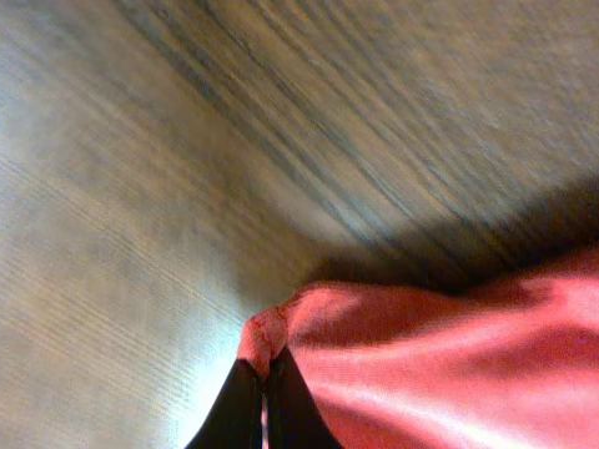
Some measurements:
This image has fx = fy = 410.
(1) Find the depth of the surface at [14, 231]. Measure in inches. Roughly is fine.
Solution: 3
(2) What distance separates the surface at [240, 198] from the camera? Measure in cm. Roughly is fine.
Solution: 9
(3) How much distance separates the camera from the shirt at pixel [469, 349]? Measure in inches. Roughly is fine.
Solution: 4
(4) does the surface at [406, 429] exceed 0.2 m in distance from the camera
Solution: No
